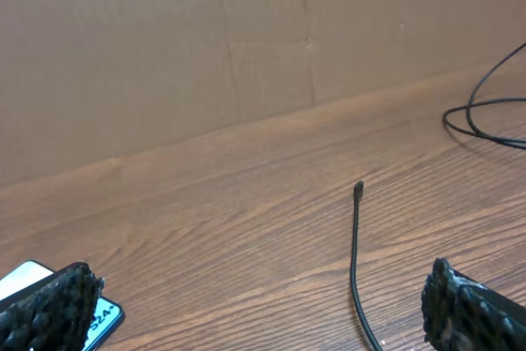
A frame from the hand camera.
How much does the wrist need to advance for the fingertips to be even with the phone? No need to be exact.
197 millimetres
gripper to the phone: go left or go right?
left
